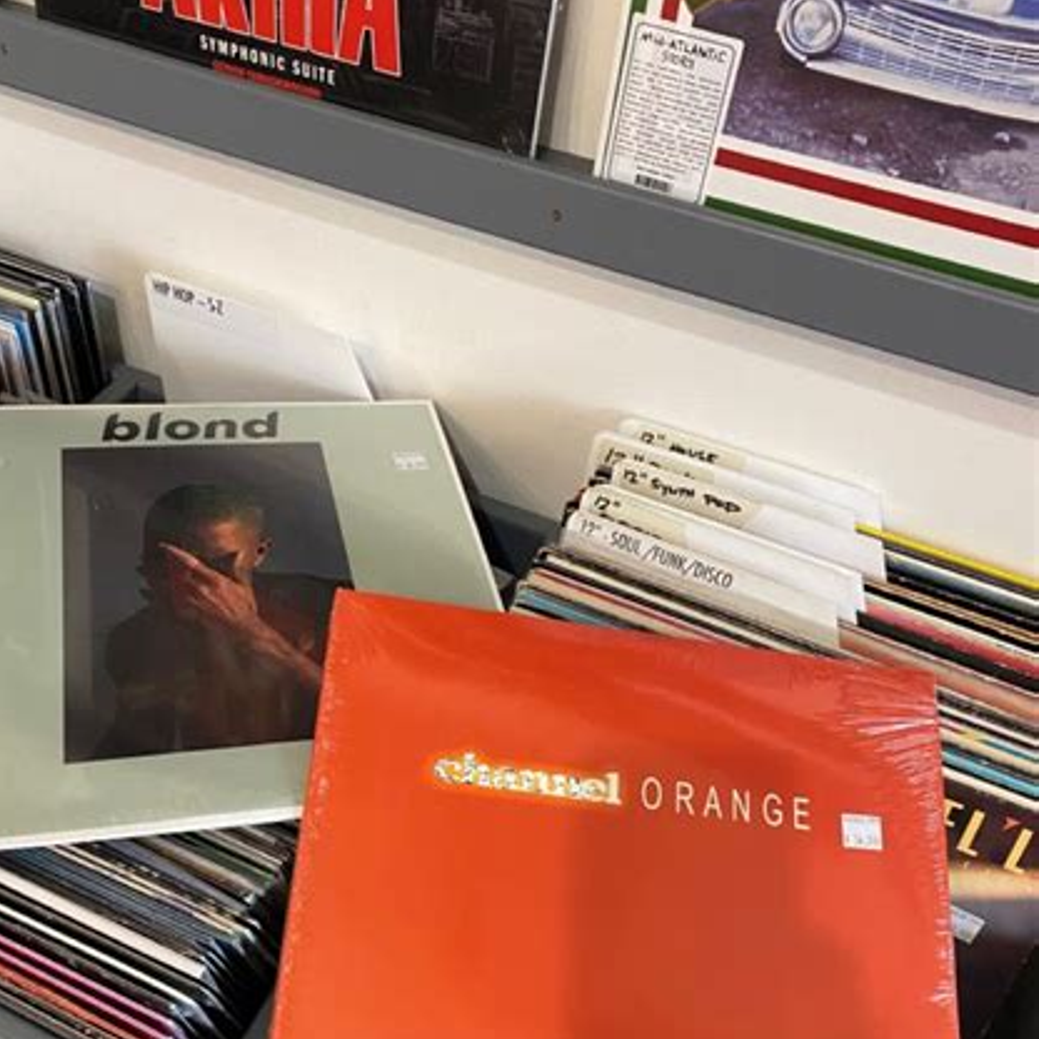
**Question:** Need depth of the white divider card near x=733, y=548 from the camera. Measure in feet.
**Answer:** 4.2

